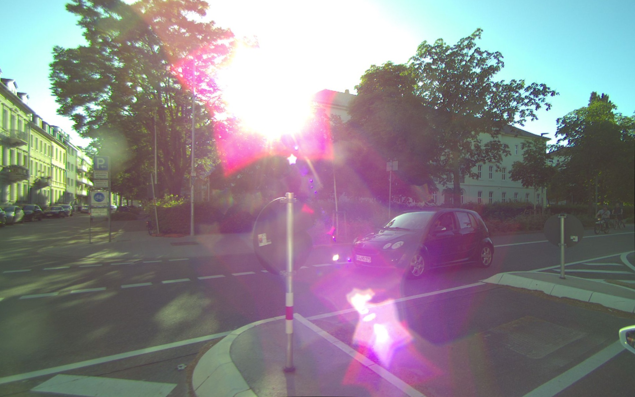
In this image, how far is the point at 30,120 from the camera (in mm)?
42381

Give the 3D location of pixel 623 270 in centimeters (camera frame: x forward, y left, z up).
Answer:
(728, -679, -150)

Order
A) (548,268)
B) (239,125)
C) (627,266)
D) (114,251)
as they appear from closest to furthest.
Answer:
(548,268), (627,266), (114,251), (239,125)

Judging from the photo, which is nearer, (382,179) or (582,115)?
(382,179)

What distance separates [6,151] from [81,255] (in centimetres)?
3819

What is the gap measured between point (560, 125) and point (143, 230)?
30.8m

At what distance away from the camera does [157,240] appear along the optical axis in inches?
503

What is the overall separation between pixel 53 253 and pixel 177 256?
4256mm

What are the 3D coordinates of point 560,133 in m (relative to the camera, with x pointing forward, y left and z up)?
(26.52, -19.59, 5.30)

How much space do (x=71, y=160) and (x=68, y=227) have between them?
2336 inches

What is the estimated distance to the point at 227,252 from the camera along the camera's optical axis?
1033 centimetres

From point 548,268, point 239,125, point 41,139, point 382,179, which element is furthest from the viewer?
point 41,139

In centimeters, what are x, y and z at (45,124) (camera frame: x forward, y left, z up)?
(5142, 4331, 1165)

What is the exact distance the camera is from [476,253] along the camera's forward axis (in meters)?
7.94

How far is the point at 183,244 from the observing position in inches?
469

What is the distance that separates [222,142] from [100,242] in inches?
284

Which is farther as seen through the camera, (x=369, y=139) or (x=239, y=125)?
(x=369, y=139)

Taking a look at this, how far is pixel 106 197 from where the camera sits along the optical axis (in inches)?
543

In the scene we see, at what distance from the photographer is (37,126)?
45.2 m

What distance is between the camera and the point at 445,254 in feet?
23.6

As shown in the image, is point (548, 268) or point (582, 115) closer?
point (548, 268)

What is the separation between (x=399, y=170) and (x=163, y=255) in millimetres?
18408

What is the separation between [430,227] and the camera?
7.38 meters
